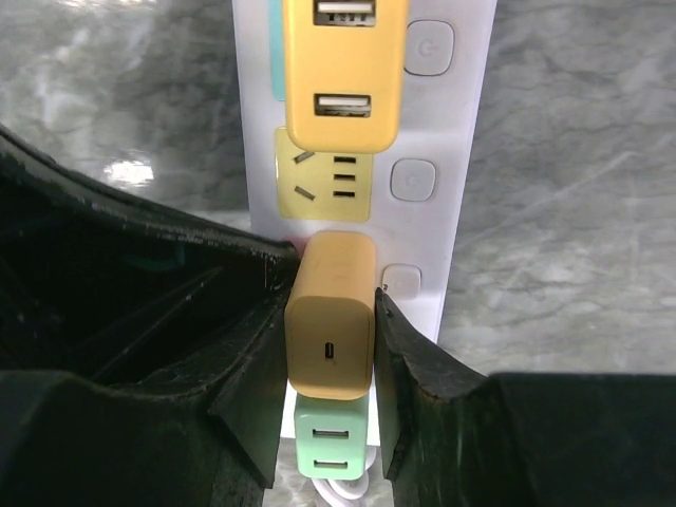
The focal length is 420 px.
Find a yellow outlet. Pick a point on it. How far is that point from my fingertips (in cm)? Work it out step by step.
Where the fingertips would meet: at (331, 303), depth ≈ 14.9 cm
Yellow outlet: at (320, 185), depth ≈ 14.7 cm
Forward = object depth − fingertip depth = 14.7 − 14.9 = -0.2 cm
Right of the fingertips ≈ -0.4 cm
Down from the fingertips ≈ -4.2 cm
Distance = √(forward² + right² + down²) = √((-0.2)² + (-0.4)² + (-4.2)²) = 4.2 cm
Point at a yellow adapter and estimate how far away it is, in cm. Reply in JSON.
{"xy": [330, 321], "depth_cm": 12.4}
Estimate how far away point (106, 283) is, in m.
0.101
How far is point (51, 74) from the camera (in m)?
0.165
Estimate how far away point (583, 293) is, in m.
0.196
